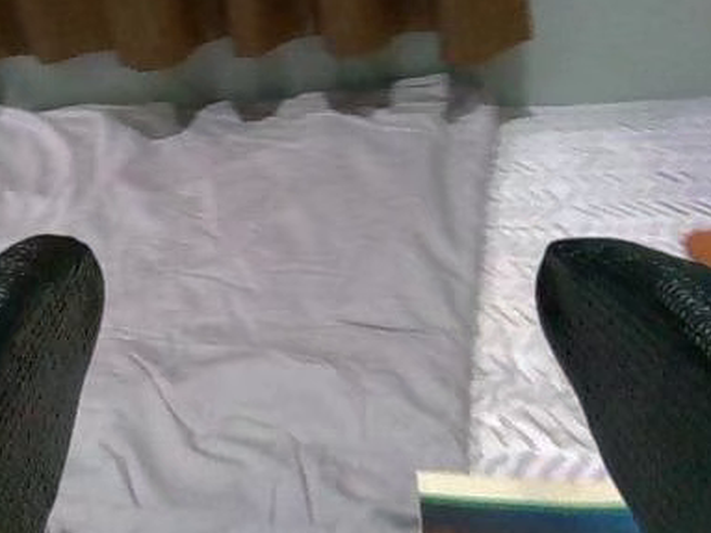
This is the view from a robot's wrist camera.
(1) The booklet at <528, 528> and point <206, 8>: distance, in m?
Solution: about 0.759 meters
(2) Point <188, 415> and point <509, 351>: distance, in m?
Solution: about 0.249 meters
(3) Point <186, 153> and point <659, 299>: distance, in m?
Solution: about 0.887 meters
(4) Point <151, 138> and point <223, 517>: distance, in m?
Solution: about 0.640 meters
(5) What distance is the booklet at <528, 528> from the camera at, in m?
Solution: about 0.441 meters
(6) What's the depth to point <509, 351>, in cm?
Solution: about 59.7 centimeters
